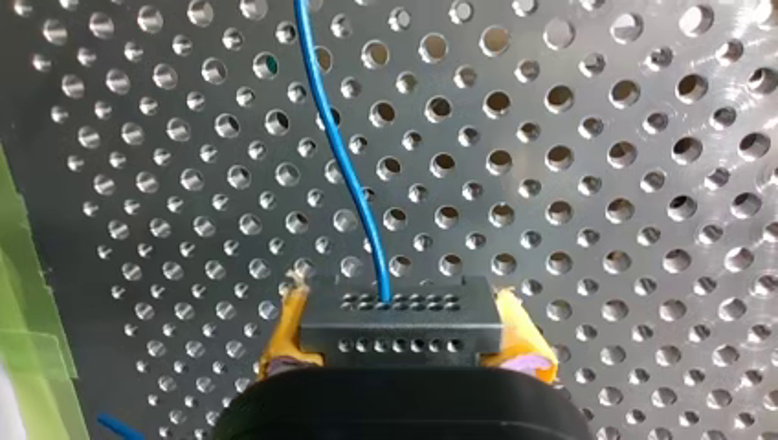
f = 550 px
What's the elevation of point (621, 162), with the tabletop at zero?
0.0 centimeters.

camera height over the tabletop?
19.4 centimeters.

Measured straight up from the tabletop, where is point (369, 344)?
9.7 centimeters.

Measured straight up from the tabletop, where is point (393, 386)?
12.6 centimeters.

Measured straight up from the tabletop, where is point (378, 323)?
9.6 centimeters.

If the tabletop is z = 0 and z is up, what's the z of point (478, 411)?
12.9 centimeters.

